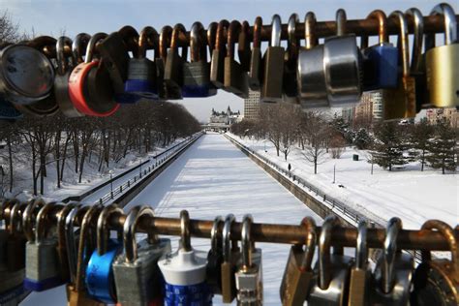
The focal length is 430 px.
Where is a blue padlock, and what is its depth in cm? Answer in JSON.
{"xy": [381, 59], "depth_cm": 33.7}
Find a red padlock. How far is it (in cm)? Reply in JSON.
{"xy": [92, 75], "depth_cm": 38.8}
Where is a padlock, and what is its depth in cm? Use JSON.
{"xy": [406, 87], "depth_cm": 33.8}
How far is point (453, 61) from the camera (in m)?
0.324
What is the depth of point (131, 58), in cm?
38.8
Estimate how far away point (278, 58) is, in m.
0.357
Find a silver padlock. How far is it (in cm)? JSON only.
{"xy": [342, 66], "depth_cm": 32.1}
